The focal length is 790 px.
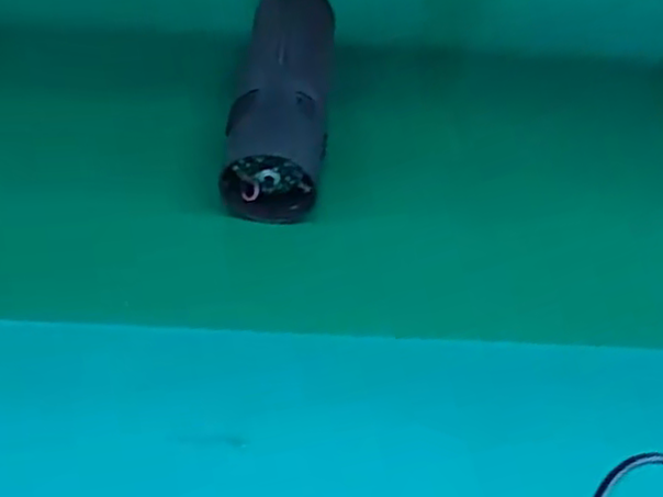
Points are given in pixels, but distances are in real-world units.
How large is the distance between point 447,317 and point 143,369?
409 millimetres

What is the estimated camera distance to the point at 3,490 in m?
0.341

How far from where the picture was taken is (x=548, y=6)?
0.714 metres

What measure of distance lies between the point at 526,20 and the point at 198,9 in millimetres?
299

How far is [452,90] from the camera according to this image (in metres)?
0.732

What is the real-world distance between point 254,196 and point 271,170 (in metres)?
0.021

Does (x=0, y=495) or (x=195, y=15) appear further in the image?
(x=195, y=15)

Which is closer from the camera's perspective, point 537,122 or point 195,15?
point 195,15

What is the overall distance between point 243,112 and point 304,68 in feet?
0.153

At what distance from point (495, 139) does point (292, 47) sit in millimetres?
332

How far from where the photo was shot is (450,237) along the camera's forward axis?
753 mm

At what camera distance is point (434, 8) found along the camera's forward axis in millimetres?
712

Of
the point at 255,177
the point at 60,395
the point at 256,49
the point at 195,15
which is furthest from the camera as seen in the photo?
the point at 195,15

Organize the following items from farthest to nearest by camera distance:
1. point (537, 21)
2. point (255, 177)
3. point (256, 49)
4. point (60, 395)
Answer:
1. point (537, 21)
2. point (256, 49)
3. point (255, 177)
4. point (60, 395)

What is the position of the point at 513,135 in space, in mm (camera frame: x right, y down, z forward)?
(173, -108, 755)

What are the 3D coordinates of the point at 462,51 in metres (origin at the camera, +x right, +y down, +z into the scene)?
(0.120, -0.181, 0.723)

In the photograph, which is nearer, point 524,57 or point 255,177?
point 255,177

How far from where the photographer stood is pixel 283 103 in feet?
1.468

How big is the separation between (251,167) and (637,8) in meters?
0.455

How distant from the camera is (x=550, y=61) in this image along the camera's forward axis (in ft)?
2.410

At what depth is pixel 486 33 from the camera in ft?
2.361

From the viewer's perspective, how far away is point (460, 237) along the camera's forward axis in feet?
2.482

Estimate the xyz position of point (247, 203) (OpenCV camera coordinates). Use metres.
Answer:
(-0.048, -0.026, 0.447)
